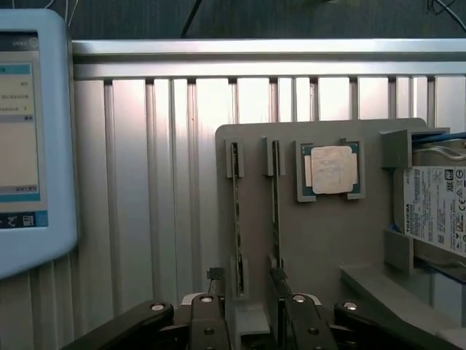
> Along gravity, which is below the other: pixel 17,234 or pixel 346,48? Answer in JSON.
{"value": "pixel 346,48"}
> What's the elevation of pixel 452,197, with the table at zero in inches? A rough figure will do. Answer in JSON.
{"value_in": 3}
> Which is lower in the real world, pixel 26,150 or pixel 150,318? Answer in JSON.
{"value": "pixel 26,150"}
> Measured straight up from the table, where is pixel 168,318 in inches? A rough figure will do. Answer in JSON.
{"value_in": 7}
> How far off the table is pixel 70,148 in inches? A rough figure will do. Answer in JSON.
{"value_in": 1}
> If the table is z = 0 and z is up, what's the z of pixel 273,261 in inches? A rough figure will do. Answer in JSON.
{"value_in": 1}
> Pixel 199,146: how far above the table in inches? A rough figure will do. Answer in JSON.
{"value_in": 0}
